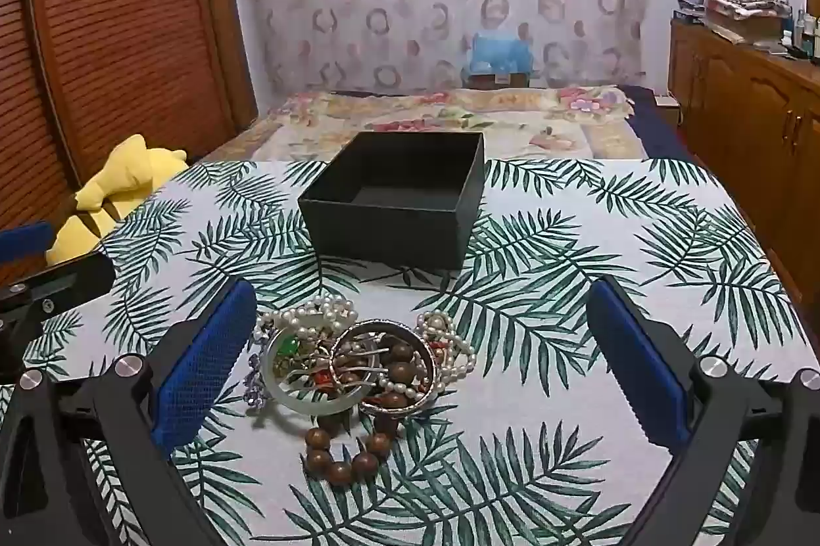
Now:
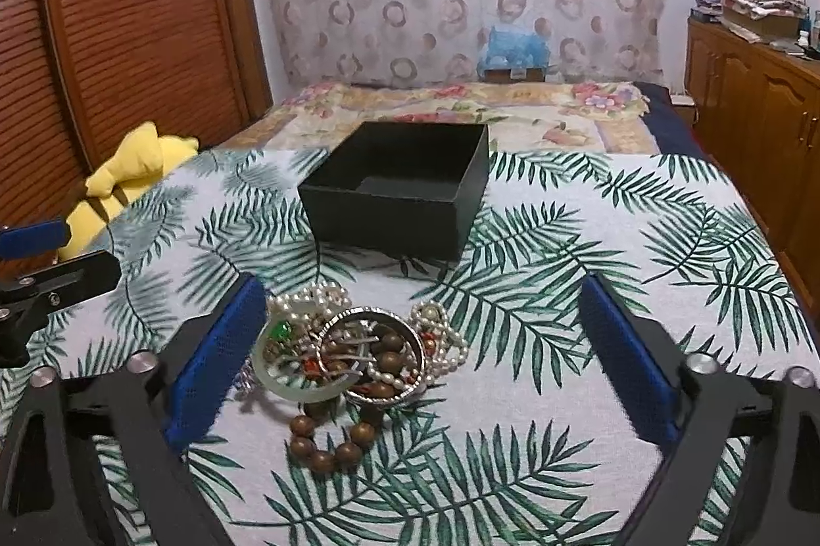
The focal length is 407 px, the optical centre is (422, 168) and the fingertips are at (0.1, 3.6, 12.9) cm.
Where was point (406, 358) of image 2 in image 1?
[416, 367]
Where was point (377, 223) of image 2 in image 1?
[379, 234]
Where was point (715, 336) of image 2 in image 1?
[712, 333]
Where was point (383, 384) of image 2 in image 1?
[395, 394]
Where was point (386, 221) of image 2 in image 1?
[387, 232]
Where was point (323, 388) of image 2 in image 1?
[336, 400]
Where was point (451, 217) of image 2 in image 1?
[452, 227]
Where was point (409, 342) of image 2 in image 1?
[418, 351]
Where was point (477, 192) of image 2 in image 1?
[474, 200]
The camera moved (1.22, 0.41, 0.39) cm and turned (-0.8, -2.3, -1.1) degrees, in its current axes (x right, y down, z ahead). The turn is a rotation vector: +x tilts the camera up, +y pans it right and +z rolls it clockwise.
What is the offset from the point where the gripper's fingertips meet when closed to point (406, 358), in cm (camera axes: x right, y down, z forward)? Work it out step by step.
Same point in image 1: (416, 367)
Lens distortion: large, but it mostly cancels out here
Without the rotation = (416, 367) rotated by (0.8, 2.3, 1.1) degrees = (429, 360)
Disparity in x = 429 − 406 = 23 px
Pixels from centre = 429 − 422 = 7 px
Depth = (focal length × move right − pixels from centre × move ahead) / disparity = (407 × 1.22 − 7 × 0.39) / 23 = (496.54 − 2.73) / 23 = 493.81 / 23 = 21.5 cm
Right of the camera ≈ -0.9 cm
Down from the camera ≈ 10.9 cm
From the fingertips = (right, down, depth) − fingertips = (-0.9, 10.9, 21.5) − (0.1, 3.6, 12.9) = (-1.0, 7.3, 8.6) cm
Between the fingers? no
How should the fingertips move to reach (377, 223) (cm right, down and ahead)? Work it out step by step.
Same point in image 1: (379, 234)
Lens distortion: small
Without the rotation = (379, 234) rotated by (0.8, 2.3, 1.1) degrees = (394, 227)
Disparity in x = 394 − 377 = 17 px
Pixels from centre = 394 − 422 = -28 px
Depth = (focal length × move right − pixels from centre × move ahead) / disparity = (407 × 1.22 − (-28) × 0.39) / 17 = (496.54 − (-10.92)) / 17 = 507.46 / 17 = 29.9 cm
Right of the camera = (x − centre x) × depth / focal length = (377 − 422) × 29.9 / 407 = -3.3 cm
Down from the camera = (y − centre y) × depth / focal length = (223 − 168) × 29.9 / 407 = 4.0 cm
From the fingertips = (right, down, depth) − fingertips = (-3.3, 4.0, 29.9) − (0.1, 3.6, 12.9) = (-3.4, 0.4, 17.0) cm
Between the fingers? no
